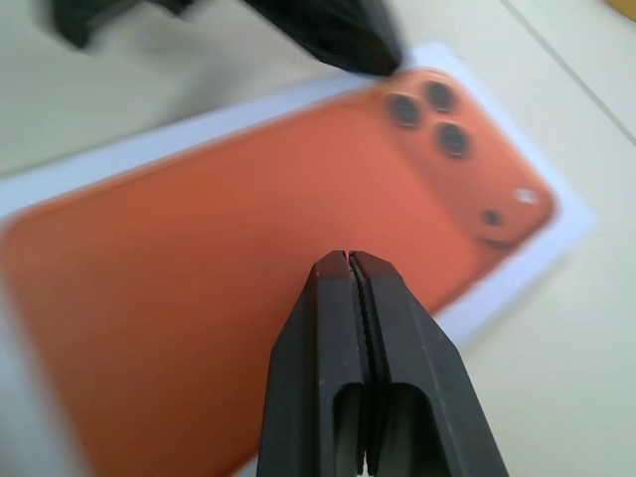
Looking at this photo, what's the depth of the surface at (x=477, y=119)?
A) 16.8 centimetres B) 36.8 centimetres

A

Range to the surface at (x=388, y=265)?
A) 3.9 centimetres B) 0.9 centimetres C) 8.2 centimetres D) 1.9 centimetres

C

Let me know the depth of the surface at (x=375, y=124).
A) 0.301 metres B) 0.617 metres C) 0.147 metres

C

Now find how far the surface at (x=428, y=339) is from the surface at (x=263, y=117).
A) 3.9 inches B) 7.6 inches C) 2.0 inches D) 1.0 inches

A

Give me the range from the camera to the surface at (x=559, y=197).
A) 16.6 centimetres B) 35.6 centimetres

A

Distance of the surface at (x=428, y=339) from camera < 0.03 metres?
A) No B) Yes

A

